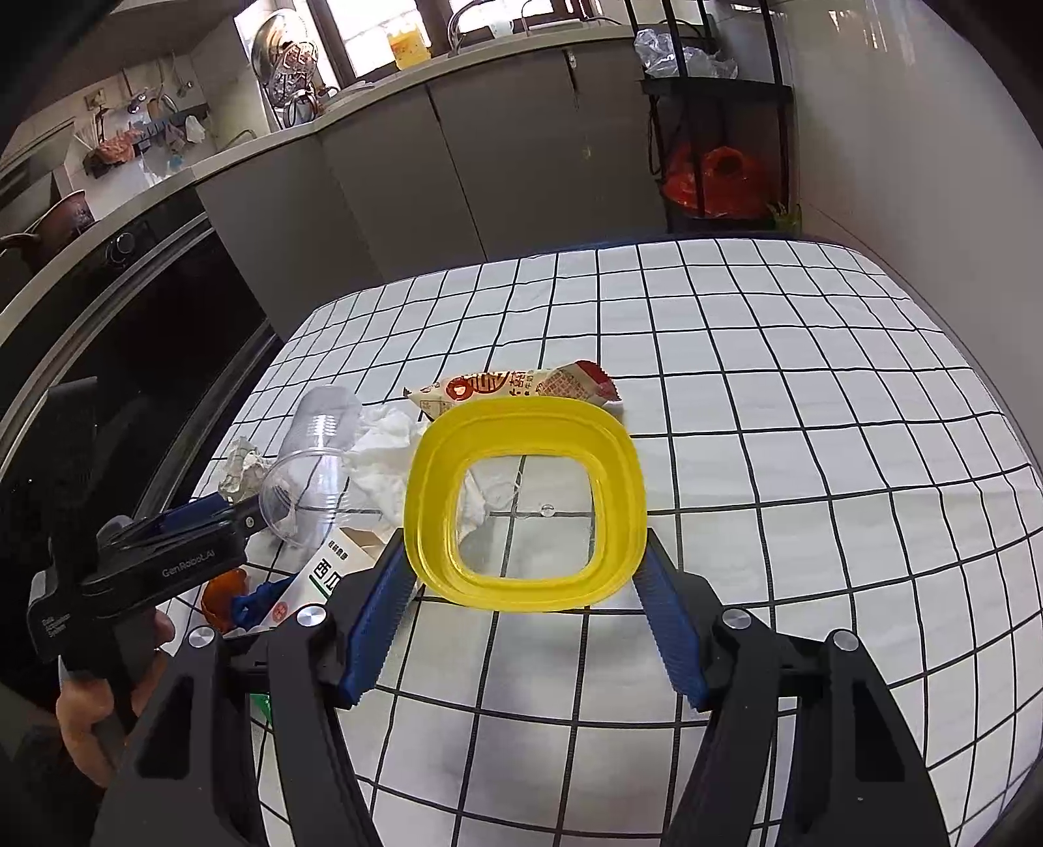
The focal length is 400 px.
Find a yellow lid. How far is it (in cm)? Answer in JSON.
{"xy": [490, 427], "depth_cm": 13.8}
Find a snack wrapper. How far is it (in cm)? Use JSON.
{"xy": [581, 380], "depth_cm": 20.1}
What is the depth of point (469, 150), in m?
0.843
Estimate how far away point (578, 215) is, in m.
0.963
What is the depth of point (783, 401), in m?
0.197
